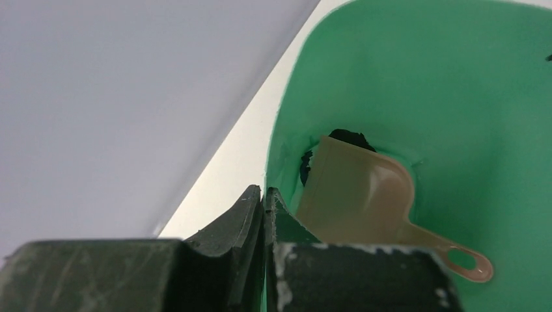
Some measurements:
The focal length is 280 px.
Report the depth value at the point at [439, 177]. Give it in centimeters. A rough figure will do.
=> Maybe 29 cm.
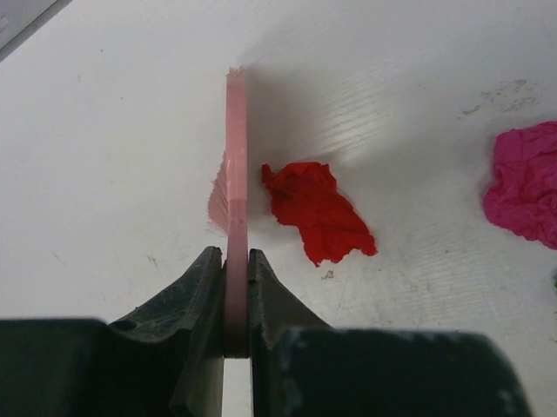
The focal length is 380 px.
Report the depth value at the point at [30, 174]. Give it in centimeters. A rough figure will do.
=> Maybe 35 cm.
